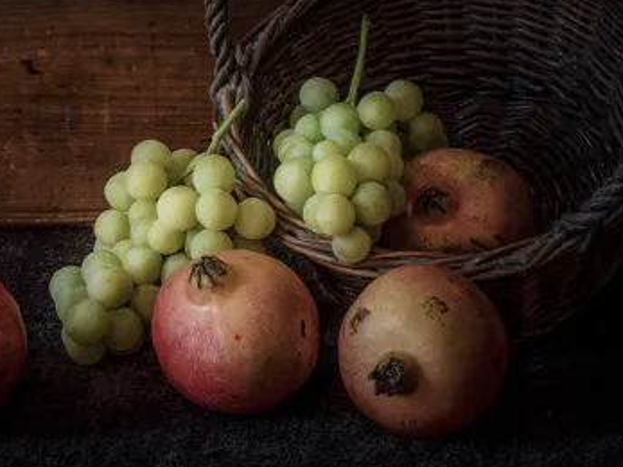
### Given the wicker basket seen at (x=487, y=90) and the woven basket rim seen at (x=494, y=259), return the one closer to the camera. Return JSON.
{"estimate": "woven basket rim"}

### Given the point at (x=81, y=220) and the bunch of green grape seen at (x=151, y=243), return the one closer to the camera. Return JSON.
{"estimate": "bunch of green grape seen at (x=151, y=243)"}

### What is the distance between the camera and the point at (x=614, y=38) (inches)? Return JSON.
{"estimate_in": 35.7}

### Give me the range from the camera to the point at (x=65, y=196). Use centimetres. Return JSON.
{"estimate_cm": 100.2}

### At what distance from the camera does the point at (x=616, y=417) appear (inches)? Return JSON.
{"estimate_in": 32.5}

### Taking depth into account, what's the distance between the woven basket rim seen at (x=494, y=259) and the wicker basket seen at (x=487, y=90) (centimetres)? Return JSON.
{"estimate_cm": 18.4}

